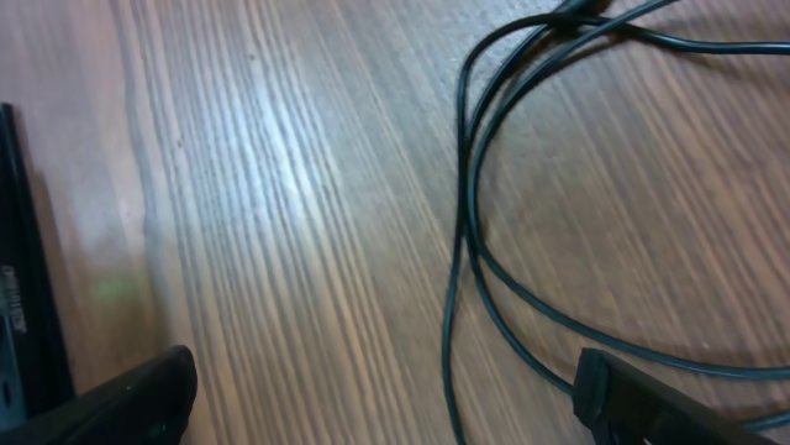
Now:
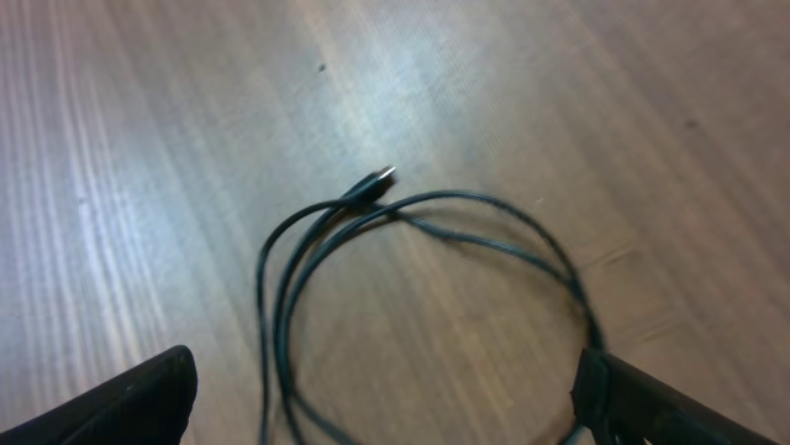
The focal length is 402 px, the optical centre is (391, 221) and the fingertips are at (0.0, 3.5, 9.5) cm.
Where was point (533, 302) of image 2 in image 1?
out of view
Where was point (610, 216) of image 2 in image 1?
out of view
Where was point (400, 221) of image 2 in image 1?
[630, 42]
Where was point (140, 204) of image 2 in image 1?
[308, 54]
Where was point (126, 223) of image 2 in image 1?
[296, 76]
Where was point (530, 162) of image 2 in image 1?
out of view
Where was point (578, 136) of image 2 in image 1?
out of view
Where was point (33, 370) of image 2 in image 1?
[229, 222]
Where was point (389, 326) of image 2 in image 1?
[608, 177]
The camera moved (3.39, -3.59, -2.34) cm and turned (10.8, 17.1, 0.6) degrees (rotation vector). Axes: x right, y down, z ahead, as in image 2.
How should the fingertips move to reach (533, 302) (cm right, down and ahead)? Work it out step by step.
Match in image 1: out of view, so can't triangulate
Depth ≈ 18.3 cm
Right of the camera = (x - centre x) × depth / focal length = (533 - 391) × 18.3 / 402 = 6.5 cm
Down from the camera = (y - centre y) × depth / focal length = (302 - 221) × 18.3 / 402 = 3.7 cm
Offset = (right, down, depth) - fingertips = (6.5, 3.7, 18.3) - (0.0, 3.5, 9.5) = (6.5, 0.2, 8.8) cm
Between the fingers? no
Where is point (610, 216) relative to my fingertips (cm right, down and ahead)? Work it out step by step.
Match in image 1: out of view, so can't triangulate
Depth ≈ 18.8 cm
Right of the camera ≈ 10.4 cm
Down from the camera ≈ -0.2 cm
Offset = (right, down, depth) - fingertips = (10.4, -0.2, 18.8) - (0.0, 3.5, 9.5) = (10.4, -3.7, 9.3) cm
Between the fingers? no
